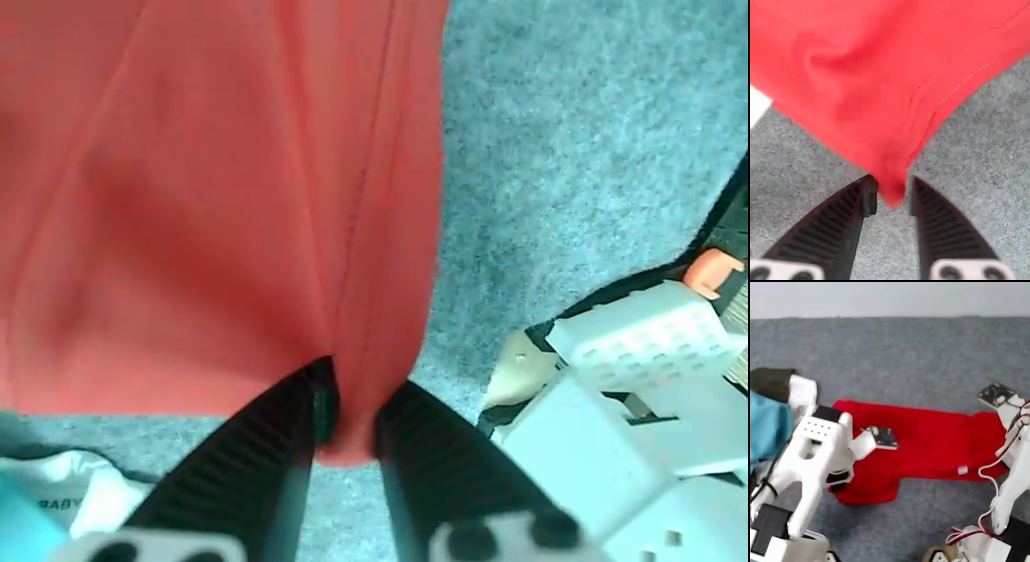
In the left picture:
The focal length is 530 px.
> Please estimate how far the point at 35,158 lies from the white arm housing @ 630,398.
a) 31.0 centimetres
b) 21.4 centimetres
b) 21.4 centimetres
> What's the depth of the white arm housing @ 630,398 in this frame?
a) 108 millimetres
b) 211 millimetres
b) 211 millimetres
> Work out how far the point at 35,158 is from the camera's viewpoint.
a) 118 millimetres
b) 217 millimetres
a) 118 millimetres
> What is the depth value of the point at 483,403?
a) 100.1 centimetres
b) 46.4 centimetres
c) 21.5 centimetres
c) 21.5 centimetres
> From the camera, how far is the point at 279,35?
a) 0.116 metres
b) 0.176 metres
a) 0.116 metres
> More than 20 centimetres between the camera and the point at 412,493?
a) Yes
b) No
b) No
